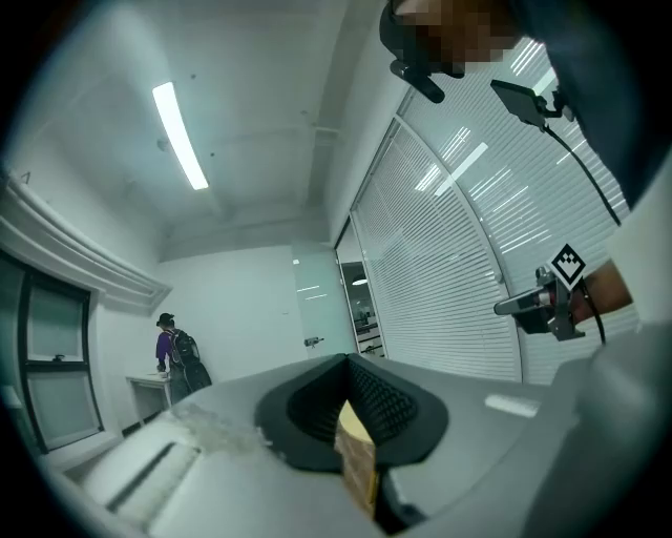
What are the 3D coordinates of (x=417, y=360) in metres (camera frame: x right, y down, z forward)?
(0.578, 0.662, 1.010)

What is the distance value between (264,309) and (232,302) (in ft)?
1.586

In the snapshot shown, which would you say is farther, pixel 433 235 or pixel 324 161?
pixel 324 161

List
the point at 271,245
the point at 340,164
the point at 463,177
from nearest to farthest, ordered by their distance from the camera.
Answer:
the point at 463,177, the point at 340,164, the point at 271,245

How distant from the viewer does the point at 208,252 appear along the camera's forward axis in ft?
6.914

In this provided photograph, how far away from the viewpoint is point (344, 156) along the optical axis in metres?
1.567

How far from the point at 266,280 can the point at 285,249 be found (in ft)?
1.876

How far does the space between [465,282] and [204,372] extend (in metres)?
2.977

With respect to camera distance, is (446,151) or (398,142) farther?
(398,142)

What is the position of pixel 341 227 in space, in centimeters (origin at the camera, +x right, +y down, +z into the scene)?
(3.5, -56.6, 198.3)

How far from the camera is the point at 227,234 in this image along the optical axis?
2.281m

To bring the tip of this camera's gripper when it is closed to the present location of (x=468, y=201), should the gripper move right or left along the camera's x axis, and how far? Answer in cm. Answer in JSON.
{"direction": "right", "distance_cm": 58.4}

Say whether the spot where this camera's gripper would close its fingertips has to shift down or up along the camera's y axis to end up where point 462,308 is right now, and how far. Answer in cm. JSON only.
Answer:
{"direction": "down", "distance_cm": 13.5}

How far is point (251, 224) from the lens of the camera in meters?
2.442

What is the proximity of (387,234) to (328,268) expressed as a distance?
1277 millimetres

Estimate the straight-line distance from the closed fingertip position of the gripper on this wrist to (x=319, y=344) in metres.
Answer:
1.849

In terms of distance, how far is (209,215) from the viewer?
2.281m

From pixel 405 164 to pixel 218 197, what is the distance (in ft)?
8.835

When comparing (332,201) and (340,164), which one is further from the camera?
(332,201)

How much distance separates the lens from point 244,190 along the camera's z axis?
7.142 feet

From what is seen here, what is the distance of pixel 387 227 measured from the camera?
119.9 centimetres

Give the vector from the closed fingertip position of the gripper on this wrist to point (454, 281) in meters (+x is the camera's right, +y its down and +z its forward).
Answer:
(0.593, -0.004, 0.611)

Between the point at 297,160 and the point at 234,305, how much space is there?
227.4 cm

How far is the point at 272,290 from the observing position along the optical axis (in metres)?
2.215

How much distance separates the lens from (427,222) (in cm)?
83.0

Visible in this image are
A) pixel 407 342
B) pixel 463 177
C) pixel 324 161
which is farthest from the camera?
pixel 324 161

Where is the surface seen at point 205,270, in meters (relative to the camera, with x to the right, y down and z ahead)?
(-2.064, -0.016, 2.016)
